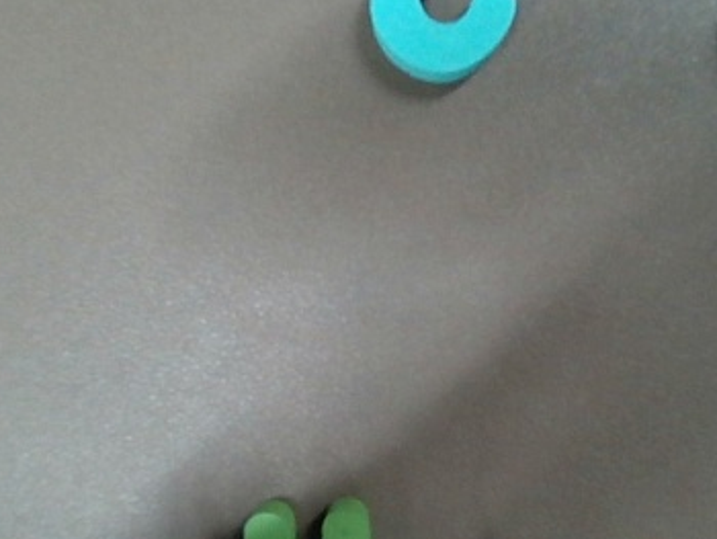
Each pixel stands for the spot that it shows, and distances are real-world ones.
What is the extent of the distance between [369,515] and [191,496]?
35mm

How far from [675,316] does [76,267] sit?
0.373 feet

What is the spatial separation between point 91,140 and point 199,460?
0.211 ft

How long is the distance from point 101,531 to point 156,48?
94mm

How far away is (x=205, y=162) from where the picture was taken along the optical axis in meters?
0.152

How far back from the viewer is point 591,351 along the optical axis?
0.147 metres

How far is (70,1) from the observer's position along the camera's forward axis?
0.153m

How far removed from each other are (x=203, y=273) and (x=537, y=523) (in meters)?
0.080

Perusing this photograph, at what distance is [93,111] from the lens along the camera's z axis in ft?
0.504

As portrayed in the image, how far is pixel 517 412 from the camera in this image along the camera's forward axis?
0.486 feet

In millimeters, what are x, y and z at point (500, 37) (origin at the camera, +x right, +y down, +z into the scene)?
(25, -40, 140)

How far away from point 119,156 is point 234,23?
3.3 centimetres

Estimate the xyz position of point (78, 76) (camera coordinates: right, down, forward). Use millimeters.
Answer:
(-52, -36, 154)

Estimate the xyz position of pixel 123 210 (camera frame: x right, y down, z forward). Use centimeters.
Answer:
(-4.4, -1.1, 15.3)

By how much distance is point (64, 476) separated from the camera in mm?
156

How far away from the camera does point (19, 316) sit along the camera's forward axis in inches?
6.13

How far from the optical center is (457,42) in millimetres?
140

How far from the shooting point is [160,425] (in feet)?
0.505
